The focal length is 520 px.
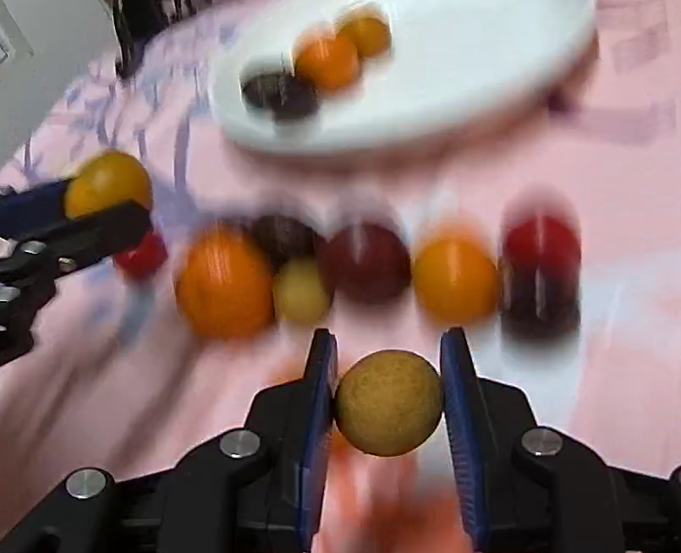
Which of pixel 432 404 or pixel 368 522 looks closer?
pixel 432 404

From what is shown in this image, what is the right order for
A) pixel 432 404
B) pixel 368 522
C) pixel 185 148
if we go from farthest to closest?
pixel 185 148
pixel 368 522
pixel 432 404

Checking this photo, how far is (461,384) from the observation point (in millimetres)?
101

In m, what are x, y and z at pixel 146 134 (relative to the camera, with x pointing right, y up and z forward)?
(-0.160, 0.111, 0.393)

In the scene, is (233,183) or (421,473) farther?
(233,183)

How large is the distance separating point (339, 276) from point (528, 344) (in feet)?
0.247

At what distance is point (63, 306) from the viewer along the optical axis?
0.296 m

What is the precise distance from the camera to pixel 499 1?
322 millimetres

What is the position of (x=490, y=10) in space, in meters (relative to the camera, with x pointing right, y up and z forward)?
(0.103, 0.185, 0.319)

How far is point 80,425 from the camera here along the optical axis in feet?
0.766

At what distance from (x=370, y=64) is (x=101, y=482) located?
1.017ft

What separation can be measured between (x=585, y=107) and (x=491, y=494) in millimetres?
230

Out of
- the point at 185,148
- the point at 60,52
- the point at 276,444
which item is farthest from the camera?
the point at 60,52

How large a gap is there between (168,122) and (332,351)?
331mm

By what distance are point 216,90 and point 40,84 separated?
121.5 centimetres

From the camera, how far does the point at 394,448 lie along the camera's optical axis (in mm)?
110

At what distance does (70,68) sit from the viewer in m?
1.260

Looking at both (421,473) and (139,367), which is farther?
(139,367)

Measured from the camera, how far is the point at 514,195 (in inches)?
8.84

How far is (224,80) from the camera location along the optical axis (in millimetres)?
331

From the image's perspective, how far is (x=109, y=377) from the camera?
247mm

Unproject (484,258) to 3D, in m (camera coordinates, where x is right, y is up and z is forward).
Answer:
(0.050, 0.006, 0.178)

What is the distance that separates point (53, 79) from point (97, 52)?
171 millimetres
